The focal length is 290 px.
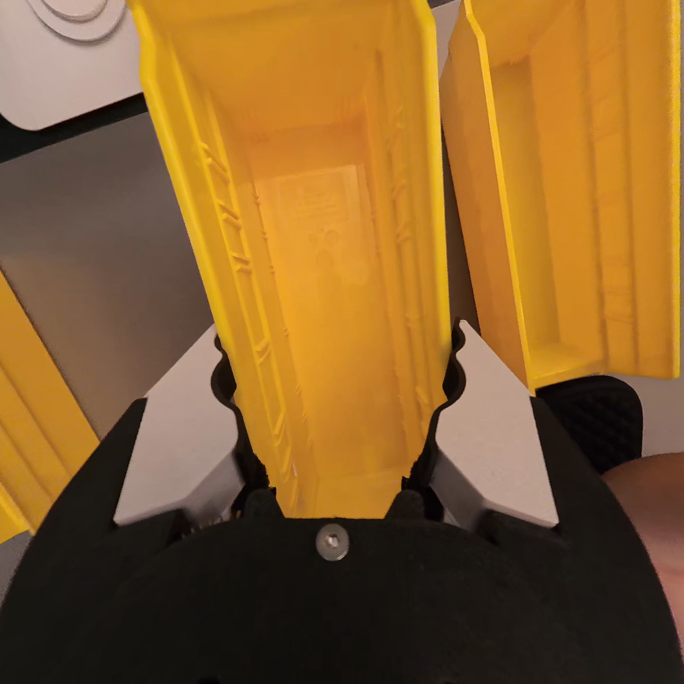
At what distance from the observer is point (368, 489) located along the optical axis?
0.227 m

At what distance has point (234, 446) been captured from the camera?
0.233 ft

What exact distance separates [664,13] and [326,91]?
0.192 meters

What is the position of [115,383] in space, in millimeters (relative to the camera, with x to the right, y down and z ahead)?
(-258, 47, 326)

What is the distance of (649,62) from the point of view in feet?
0.559

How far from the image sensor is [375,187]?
183mm

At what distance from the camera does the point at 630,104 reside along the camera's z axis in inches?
7.28

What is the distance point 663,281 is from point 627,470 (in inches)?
6.57

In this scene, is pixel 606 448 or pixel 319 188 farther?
pixel 606 448

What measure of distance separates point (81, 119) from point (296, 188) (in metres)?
0.239

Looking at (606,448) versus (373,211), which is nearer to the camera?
(373,211)

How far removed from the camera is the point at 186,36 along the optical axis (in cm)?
11.6

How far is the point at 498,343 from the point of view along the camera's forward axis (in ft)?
0.837

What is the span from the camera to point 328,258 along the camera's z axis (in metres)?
0.205

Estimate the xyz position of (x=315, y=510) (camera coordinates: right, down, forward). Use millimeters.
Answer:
(-20, 126, 215)

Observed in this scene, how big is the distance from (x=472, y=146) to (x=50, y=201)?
38.3cm

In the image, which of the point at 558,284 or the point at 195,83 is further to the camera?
the point at 558,284

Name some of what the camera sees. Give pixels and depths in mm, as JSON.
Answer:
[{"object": "yellow bin", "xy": [325, 259], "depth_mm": 205}]
